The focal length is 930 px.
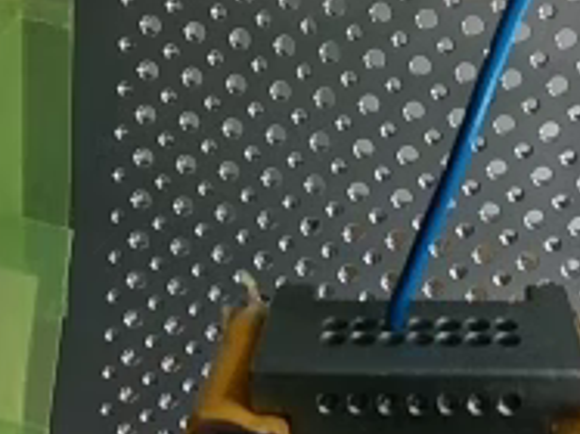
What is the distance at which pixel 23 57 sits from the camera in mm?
437

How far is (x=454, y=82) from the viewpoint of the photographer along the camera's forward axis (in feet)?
1.301

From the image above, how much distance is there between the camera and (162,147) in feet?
1.425

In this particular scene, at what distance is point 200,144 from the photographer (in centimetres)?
43.1

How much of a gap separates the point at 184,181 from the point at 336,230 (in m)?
0.073

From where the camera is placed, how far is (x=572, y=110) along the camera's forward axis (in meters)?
0.392

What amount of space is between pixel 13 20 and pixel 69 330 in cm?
14.8

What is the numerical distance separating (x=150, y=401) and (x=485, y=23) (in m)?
0.243

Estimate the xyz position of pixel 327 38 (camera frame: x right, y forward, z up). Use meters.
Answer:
(0.016, 0.405, 0.077)

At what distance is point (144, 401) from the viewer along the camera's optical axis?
0.472 meters

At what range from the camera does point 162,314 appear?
0.457 meters

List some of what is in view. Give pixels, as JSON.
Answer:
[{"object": "connector", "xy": [423, 348]}, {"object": "blue cable", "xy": [488, 97]}]

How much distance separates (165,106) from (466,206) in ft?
0.466

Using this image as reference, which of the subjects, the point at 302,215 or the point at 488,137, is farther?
the point at 302,215

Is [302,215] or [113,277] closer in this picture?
[302,215]

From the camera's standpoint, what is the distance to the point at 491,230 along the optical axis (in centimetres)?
41.1

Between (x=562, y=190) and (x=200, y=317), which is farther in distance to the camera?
(x=200, y=317)

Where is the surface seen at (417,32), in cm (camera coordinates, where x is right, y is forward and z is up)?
(5.4, 39.5, 7.9)
